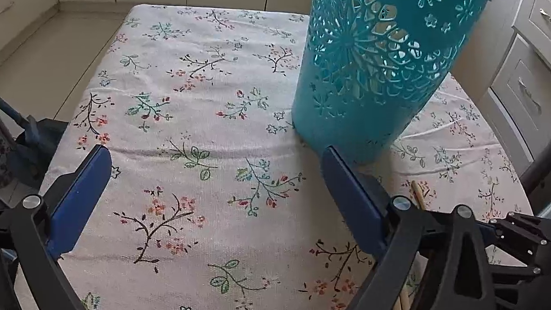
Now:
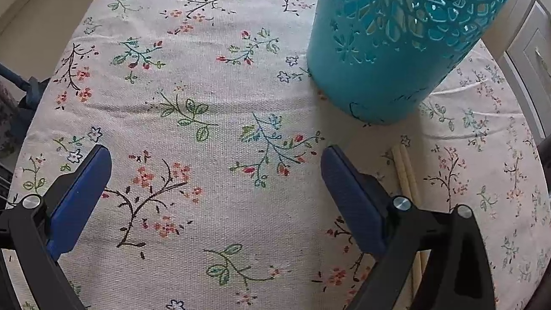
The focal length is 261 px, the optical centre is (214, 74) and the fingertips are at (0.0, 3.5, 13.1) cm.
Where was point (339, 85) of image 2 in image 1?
[318, 134]
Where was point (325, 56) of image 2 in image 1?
[305, 111]
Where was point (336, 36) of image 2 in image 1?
[314, 96]
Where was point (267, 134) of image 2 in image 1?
[258, 175]
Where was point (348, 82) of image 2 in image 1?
[325, 132]
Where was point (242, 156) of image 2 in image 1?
[238, 192]
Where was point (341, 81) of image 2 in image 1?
[320, 131]
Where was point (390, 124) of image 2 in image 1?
[363, 164]
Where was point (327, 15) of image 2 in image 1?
[307, 79]
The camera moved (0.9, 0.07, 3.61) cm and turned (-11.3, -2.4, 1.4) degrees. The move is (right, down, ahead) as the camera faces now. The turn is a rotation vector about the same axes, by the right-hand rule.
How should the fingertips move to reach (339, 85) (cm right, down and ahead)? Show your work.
Same point in image 1: (318, 134)
Lens distortion: too large to triangulate
Depth by eye ≈ 15.0 cm
Right of the camera ≈ 7.8 cm
Down from the camera ≈ 0.7 cm
From the fingertips = (right, down, depth) − fingertips = (7.8, 0.7, 15.0) − (0.0, 3.5, 13.1) = (7.8, -2.8, 1.9) cm
Between the fingers? no
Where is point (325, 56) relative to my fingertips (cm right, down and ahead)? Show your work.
Same point in image 1: (305, 111)
Lens distortion: small
Corrected for the turn = (305, 111) rotated by (11.3, 2.4, -1.4) degrees = (317, 57)
Shift in x = 317 − 325 = -8 px, too small to triangulate
Depth by eye ≈ 15.3 cm
Right of the camera ≈ 6.9 cm
Down from the camera ≈ -1.1 cm
From the fingertips = (right, down, depth) − fingertips = (6.9, -1.1, 15.3) − (0.0, 3.5, 13.1) = (6.9, -4.6, 2.2) cm
Between the fingers? no
